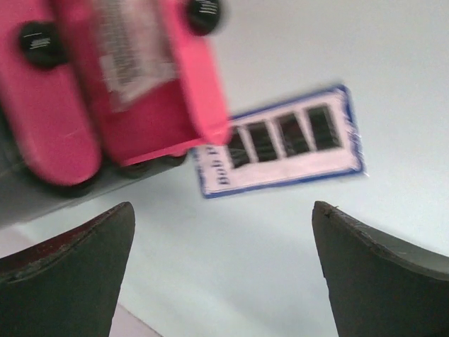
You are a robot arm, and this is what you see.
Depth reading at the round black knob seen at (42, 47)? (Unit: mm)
188 millimetres
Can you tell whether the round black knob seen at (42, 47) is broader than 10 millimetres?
yes
